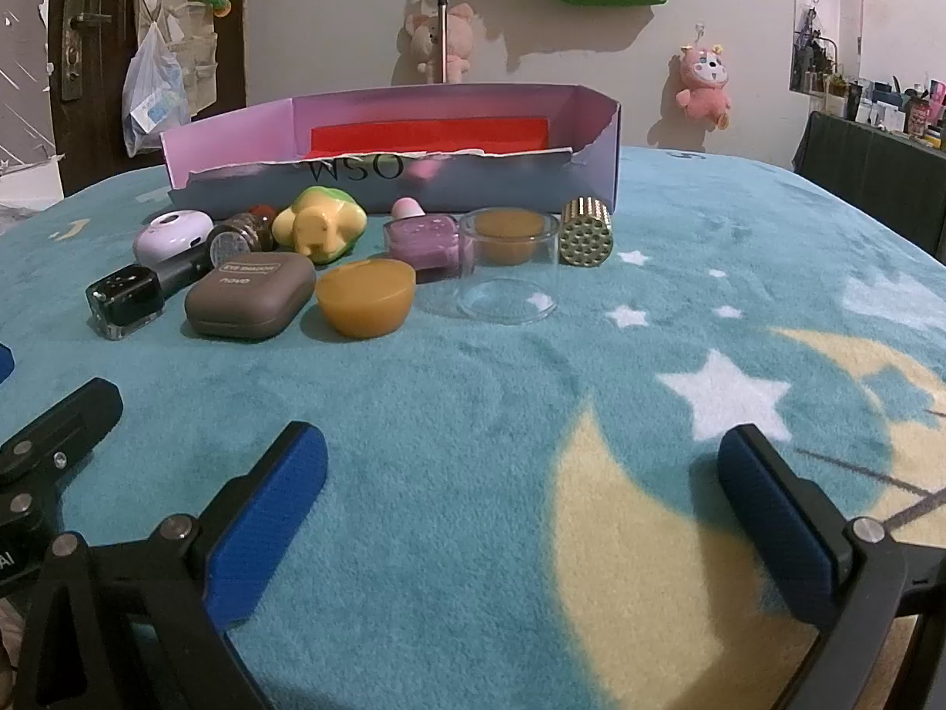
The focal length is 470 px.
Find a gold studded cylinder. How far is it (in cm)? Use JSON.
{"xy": [587, 241], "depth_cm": 21.3}
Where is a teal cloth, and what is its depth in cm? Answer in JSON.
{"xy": [428, 614], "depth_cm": 7.5}
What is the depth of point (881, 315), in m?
0.173
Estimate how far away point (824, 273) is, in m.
0.215
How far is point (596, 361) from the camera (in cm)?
15.1
